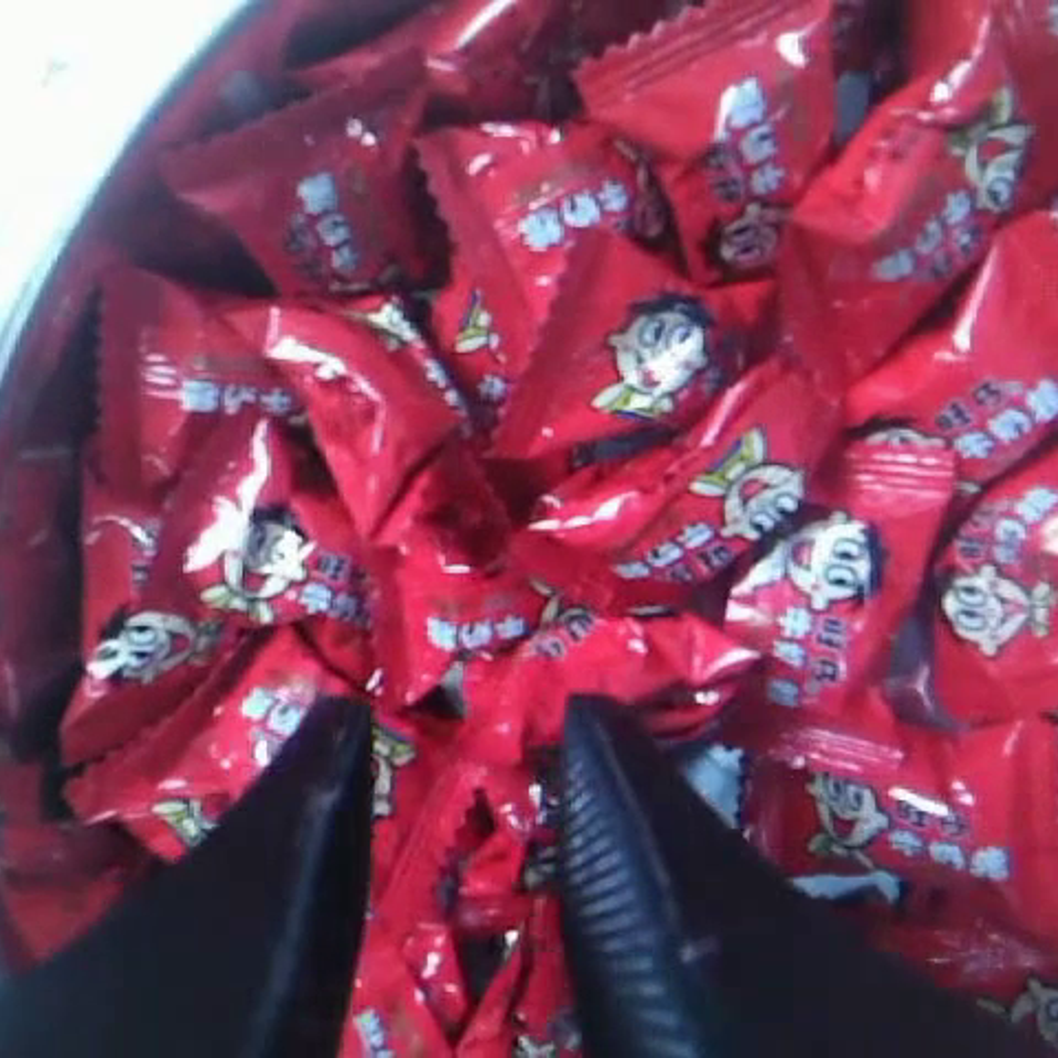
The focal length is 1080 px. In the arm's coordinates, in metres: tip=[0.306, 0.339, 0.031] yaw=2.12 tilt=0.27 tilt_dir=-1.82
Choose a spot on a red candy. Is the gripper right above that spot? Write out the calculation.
Red candy: pixel (1045, 578)
Where the gripper would land: (493, 712)
Error right in the picture ≈ 0.068 m
Error up in the picture ≈ 0.019 m
Picture right, in the arm's axes = (cos(yaw), sin(yaw)) = (cos(2.12), sin(2.12)) = (-0.522, 0.853)
Picture up, in the arm's axes = (-sin(yaw), cos(yaw)) = (-0.853, -0.522)
Move = error right × picture right + error up × picture up = 0.068 × (-0.522, 0.853) + 0.019 × (-0.853, -0.522) = (-0.052, 0.048) m
New position = tip + move = (0.306, 0.339) + (-0.052, 0.048) = (0.254, 0.387) m
Length of the move = √((-0.052)² + 0.048²) = 0.071 m
Lined up (within 0.02 m)? 0.071 ≥ 0.02, so no
